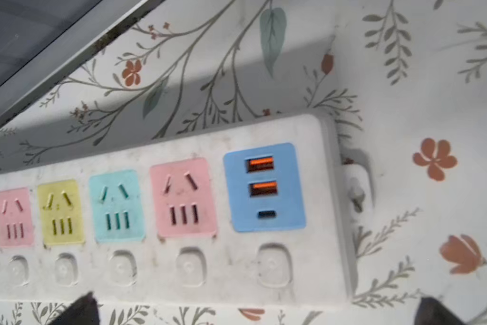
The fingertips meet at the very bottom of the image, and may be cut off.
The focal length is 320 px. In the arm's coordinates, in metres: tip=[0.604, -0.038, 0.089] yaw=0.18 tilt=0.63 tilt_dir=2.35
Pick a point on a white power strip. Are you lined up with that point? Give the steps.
White power strip: at (134, 249)
Spot straight below the gripper: (290, 265)
Gap right in the picture ≈ -0.083 m
Gap up in the picture ≈ -0.003 m
Picture right, in the arm's axes = (cos(yaw), sin(yaw)) = (cos(0.18), sin(0.18)) = (0.984, 0.179)
Picture up, in the arm's axes = (-sin(yaw), cos(yaw)) = (-0.179, 0.984)
Move = gap right * picture right + gap up * picture up = -0.083 * (0.984, 0.179) + (-0.003) * (-0.179, 0.984) = (-0.081, -0.018) m
Target = tip + move = (0.604, -0.038) + (-0.081, -0.018) = (0.523, -0.056) m
Length of the move = sqrt((-0.081)^2 + (-0.018)^2) = 0.083 m
Lined up (within 0.02 m)? 0.083 >= 0.02, so no
